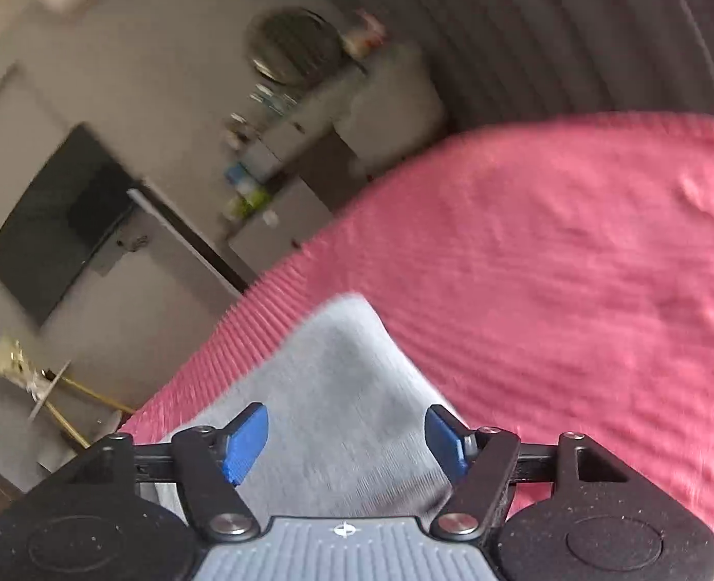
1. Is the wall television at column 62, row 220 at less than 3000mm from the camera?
yes
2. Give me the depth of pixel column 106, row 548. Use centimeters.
Roughly 4.0cm from the viewpoint.
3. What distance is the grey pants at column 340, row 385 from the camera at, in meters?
Estimated at 0.283m.
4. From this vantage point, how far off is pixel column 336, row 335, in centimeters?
The camera is 32.1cm from pixel column 336, row 335.
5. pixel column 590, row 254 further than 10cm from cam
yes
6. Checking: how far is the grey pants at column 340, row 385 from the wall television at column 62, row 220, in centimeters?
Just about 189.8cm.
